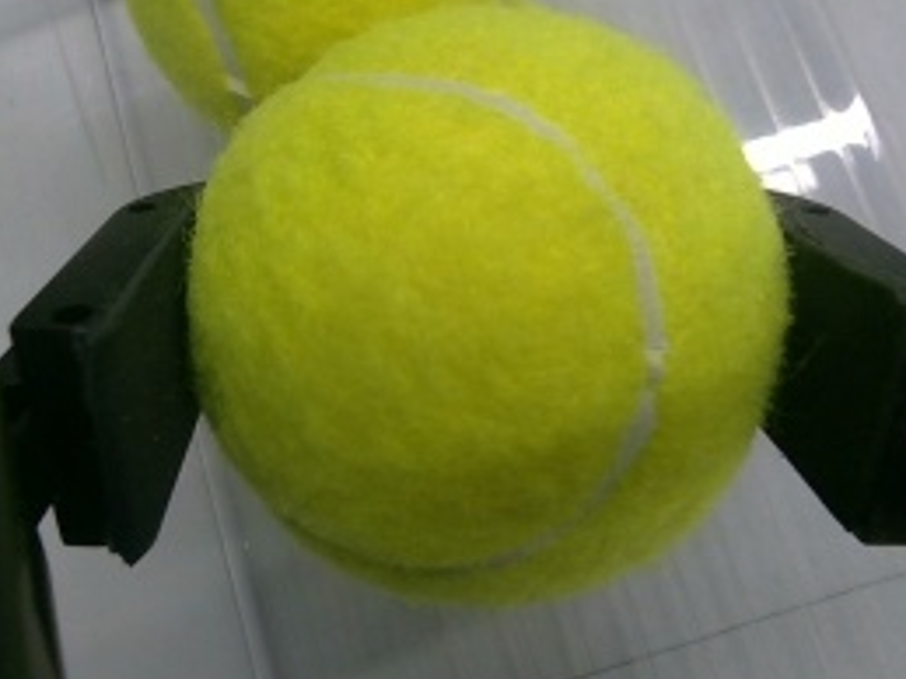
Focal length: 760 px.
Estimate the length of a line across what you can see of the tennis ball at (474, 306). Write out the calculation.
Actual size: about 6.8 cm
Edge pixels: (190, 306), (785, 306)
Size in pixels = 785 - 190 = 595 px
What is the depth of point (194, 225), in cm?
9.9
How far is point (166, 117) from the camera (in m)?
0.163
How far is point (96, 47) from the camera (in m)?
0.168
